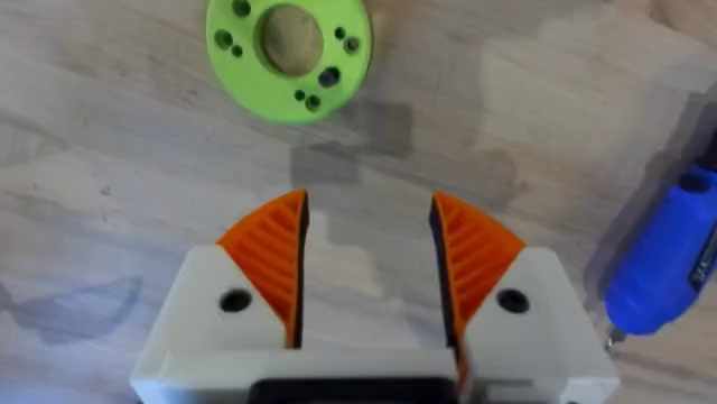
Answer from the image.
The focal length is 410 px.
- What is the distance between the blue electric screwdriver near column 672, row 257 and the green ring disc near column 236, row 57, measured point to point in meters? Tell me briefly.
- Roughly 0.288 meters in a straight line.
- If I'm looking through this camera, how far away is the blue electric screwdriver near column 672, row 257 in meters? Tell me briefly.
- Maybe 0.256 meters.
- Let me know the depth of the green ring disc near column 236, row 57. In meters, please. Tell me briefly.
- Roughly 0.224 meters from the viewpoint.
